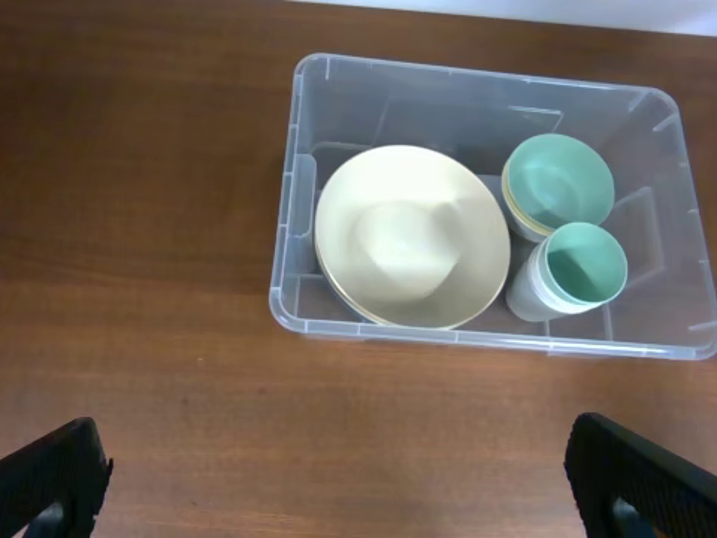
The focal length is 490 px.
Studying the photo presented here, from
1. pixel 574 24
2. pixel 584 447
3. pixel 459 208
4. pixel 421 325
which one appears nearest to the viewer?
pixel 584 447

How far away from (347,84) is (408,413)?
0.344 meters

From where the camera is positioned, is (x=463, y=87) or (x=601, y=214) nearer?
(x=463, y=87)

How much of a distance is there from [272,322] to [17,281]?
10.91 inches

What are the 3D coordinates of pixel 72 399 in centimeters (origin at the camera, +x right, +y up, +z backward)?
(-28.6, -13.1, -47.2)

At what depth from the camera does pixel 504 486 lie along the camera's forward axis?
0.489m

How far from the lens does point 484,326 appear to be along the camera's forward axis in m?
0.538

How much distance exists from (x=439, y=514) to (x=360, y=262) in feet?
0.863

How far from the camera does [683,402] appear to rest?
0.536 metres

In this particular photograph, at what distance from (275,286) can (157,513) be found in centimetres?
25.7

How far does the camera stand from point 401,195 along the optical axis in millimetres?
544

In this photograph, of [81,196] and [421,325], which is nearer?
[421,325]

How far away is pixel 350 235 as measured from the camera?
523 mm

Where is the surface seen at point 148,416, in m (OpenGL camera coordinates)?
(-0.209, -0.147, -0.475)

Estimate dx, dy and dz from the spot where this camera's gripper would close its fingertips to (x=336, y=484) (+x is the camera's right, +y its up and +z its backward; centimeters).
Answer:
(-1.7, -17.8, -37.8)

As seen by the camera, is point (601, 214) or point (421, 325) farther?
point (601, 214)

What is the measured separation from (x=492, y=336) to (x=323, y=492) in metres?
0.227

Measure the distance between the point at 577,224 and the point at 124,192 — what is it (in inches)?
18.97

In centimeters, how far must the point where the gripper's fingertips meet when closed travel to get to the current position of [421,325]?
38.1

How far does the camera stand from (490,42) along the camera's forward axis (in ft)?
2.216

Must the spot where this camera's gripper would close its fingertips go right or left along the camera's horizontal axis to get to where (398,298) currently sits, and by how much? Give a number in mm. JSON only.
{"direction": "right", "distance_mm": 45}

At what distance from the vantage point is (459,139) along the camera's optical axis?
57.7 cm

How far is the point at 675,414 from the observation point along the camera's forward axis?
20.91 inches

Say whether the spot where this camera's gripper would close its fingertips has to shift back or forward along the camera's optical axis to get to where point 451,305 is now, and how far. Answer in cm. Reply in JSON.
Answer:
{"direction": "forward", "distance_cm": 40.2}

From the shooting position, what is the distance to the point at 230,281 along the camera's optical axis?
0.528 meters

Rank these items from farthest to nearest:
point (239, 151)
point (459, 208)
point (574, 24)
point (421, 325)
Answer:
point (574, 24) > point (239, 151) > point (459, 208) > point (421, 325)

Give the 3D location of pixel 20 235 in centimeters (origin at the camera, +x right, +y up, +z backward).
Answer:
(-37.4, 3.7, -52.0)
